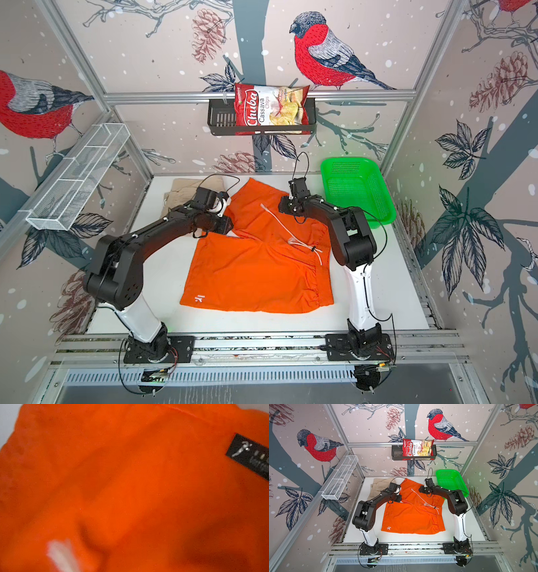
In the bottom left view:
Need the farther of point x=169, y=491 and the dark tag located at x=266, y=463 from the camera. point x=169, y=491
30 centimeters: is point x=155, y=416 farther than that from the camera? Nope
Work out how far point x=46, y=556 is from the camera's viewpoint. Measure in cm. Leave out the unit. 18.0
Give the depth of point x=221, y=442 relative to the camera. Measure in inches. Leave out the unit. 4.4
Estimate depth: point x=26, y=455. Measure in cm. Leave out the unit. 21.8
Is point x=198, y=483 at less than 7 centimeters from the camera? Nope
